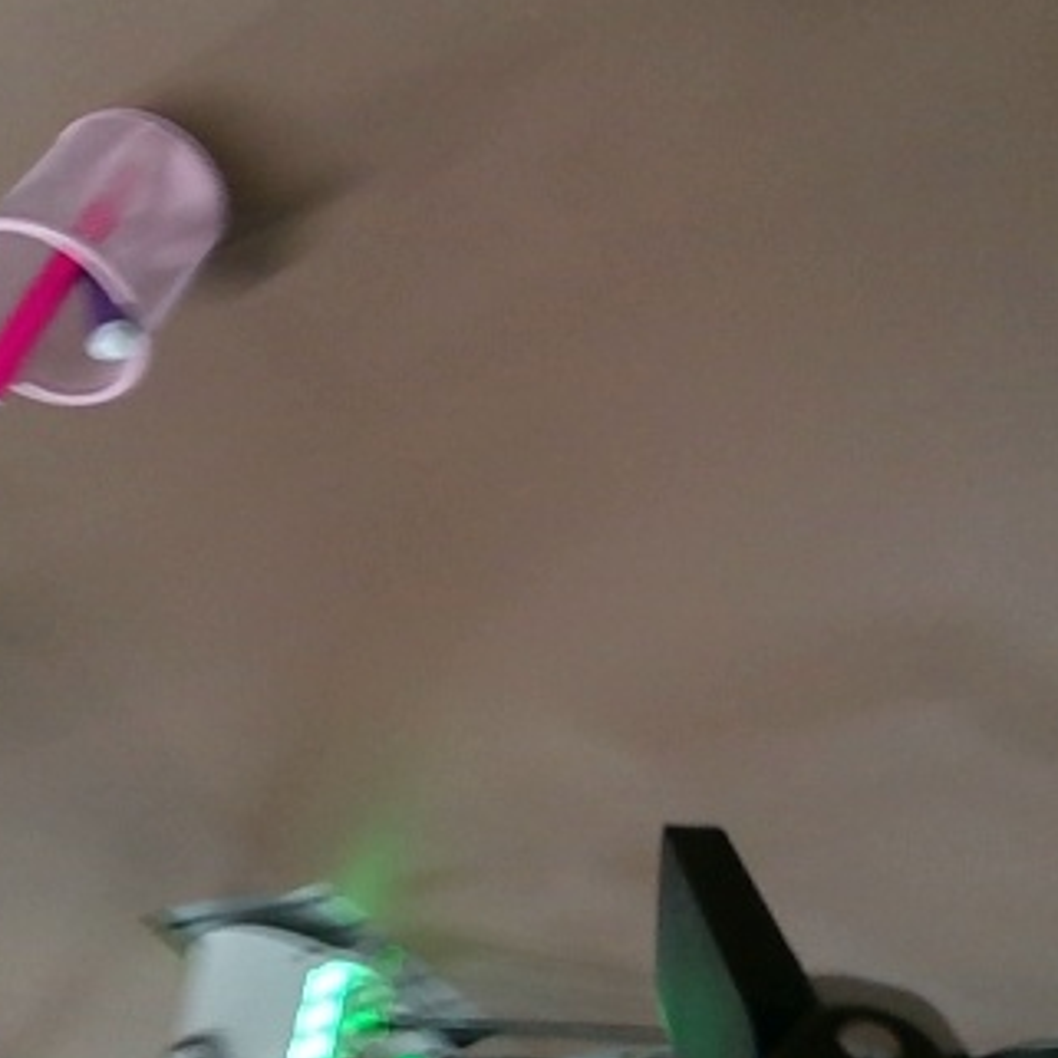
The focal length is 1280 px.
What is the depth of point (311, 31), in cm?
50.2
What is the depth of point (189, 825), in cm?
94.2
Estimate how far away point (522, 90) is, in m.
0.49
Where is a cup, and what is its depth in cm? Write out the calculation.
Pixel: (77, 258)
Endpoints: (7, 194), (149, 350)
Size in the image = √((149 - 7)² + (350 - 194)²) = 211 px
Actual size ≈ 8.3 cm
Distance = focal length × actual size / size in the image = 1280 × 8.3 / 211 = 50.4 cm
